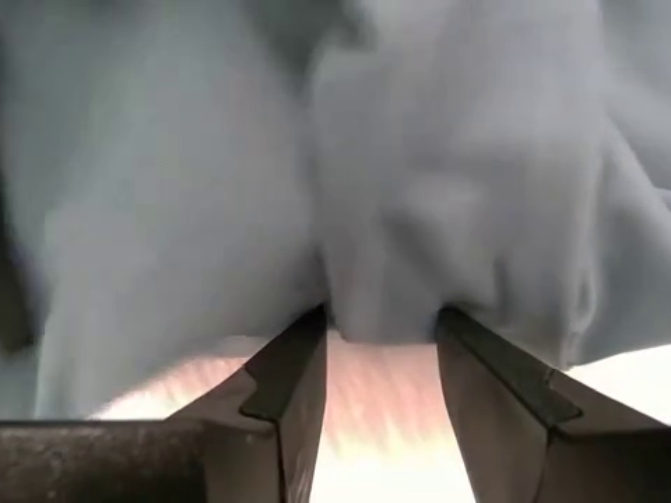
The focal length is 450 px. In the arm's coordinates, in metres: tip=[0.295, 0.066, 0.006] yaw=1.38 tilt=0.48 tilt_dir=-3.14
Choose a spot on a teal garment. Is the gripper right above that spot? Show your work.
Teal garment: at (492, 159)
Going straight down, the gripper lands at: (380, 329)
Gap right in the picture: about 0.025 m
Gap up in the picture: about 0.036 m
Picture right, in the arm's axes = (cos(yaw), sin(yaw)) = (cos(1.38), sin(1.38)) = (0.190, 0.982)
Picture up, in the arm's axes = (-sin(yaw), cos(yaw)) = (-0.982, 0.190)
Move = gap right * picture right + gap up * picture up = 0.025 * (0.190, 0.982) + 0.036 * (-0.982, 0.190) = (-0.031, 0.031) m
New position = tip + move = (0.295, 0.066) + (-0.031, 0.031) = (0.264, 0.097) m
Length of the move = sqrt((-0.031)^2 + 0.031^2) = 0.044 m
Lined up (within 0.02 m)? 0.044 >= 0.02, so no
